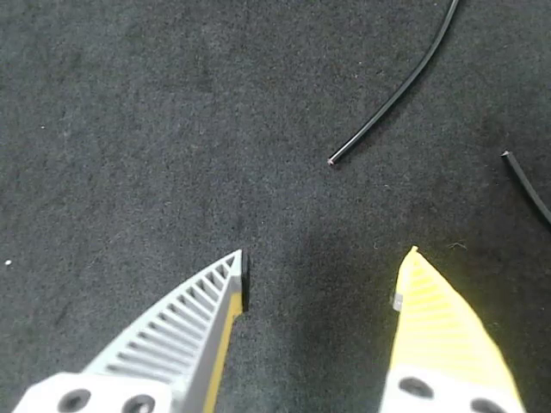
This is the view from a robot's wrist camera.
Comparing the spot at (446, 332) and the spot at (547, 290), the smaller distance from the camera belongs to the spot at (446, 332).
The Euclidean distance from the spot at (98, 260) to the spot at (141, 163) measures 45 millimeters.
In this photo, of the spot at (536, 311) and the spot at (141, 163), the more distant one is the spot at (141, 163).
